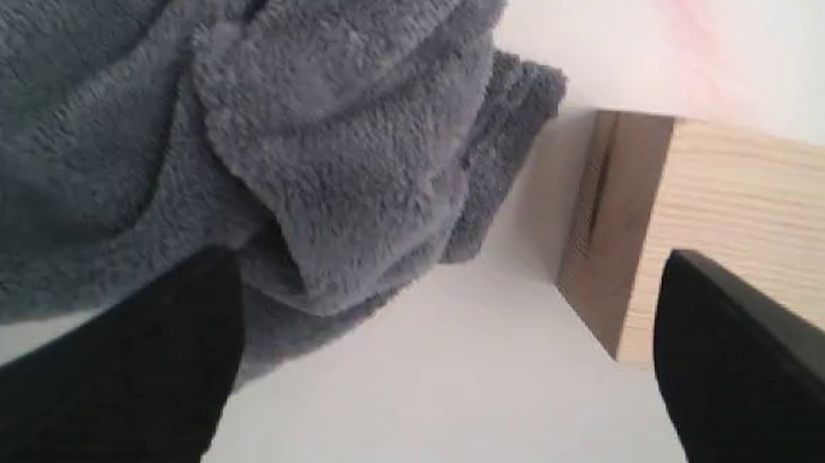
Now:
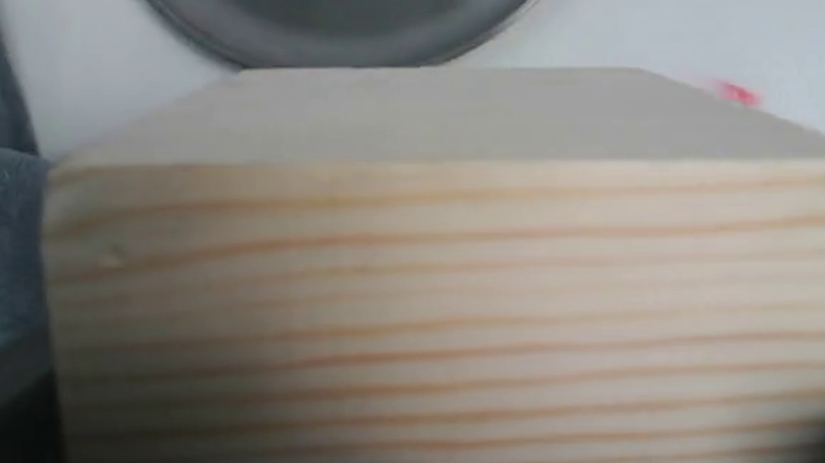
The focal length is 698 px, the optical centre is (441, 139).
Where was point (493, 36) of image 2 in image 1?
out of view
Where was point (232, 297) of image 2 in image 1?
out of view
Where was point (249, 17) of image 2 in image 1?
out of view
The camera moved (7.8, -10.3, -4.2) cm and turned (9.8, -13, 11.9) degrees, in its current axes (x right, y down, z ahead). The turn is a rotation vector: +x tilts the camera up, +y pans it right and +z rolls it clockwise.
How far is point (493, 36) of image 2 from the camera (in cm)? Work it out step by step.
Match in image 1: out of view, so can't triangulate
Estimated depth ~ 32.3 cm
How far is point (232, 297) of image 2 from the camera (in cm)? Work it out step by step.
Match in image 1: out of view, so can't triangulate
Estimated depth ~ 6.1 cm
